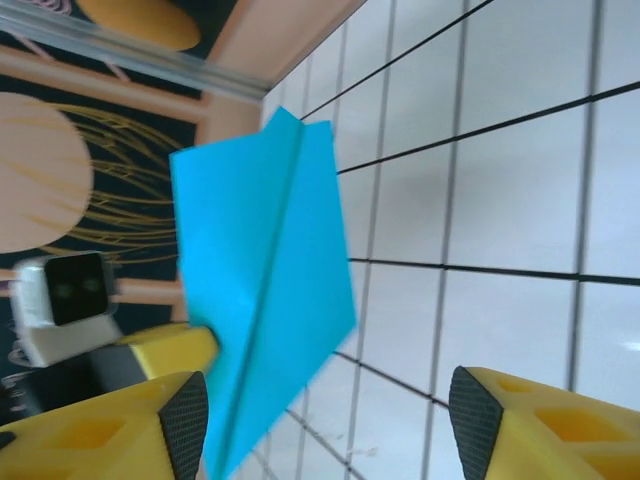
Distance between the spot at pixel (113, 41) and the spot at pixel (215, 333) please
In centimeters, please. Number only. 67
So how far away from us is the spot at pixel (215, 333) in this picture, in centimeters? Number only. 21
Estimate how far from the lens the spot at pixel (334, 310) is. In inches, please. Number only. 8
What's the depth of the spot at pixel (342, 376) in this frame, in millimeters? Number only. 409
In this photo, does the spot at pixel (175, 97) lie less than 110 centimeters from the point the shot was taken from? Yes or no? Yes
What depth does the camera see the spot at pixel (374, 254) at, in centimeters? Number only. 38
